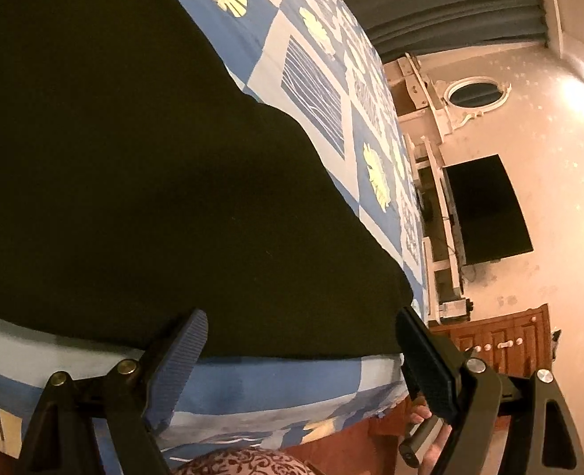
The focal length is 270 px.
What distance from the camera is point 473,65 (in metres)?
2.36

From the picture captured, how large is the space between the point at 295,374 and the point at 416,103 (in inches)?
105.13

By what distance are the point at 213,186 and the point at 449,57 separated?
393.4 centimetres

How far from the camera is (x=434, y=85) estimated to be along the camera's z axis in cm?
254.6

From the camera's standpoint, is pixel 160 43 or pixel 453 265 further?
pixel 453 265

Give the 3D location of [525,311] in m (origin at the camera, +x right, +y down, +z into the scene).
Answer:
(1.253, 0.405, 1.020)

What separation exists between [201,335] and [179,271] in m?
0.03

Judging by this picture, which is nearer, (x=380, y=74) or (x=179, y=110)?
(x=179, y=110)

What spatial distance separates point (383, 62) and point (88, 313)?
12.415 ft

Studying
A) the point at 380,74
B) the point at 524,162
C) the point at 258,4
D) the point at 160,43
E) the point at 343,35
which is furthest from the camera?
the point at 524,162

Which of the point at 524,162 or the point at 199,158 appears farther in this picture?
the point at 524,162

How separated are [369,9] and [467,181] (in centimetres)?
226.3

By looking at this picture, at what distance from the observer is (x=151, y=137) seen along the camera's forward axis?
117 mm

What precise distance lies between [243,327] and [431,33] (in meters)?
3.75

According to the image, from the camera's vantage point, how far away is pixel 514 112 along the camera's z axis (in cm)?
183.8

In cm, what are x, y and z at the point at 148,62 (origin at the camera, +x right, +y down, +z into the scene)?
(-8.4, -10.0, 11.6)

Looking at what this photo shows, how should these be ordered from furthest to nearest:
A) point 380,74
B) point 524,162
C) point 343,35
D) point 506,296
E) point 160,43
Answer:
point 524,162 > point 506,296 > point 380,74 > point 343,35 > point 160,43

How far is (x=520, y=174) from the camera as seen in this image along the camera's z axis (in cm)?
164.5

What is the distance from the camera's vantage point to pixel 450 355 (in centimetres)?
7.5

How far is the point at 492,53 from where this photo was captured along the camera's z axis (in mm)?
2208

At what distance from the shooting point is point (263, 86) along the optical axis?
9.20 inches

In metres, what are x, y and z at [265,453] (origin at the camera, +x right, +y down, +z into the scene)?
(-0.025, 0.188, 0.181)

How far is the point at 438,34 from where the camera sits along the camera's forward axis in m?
2.27
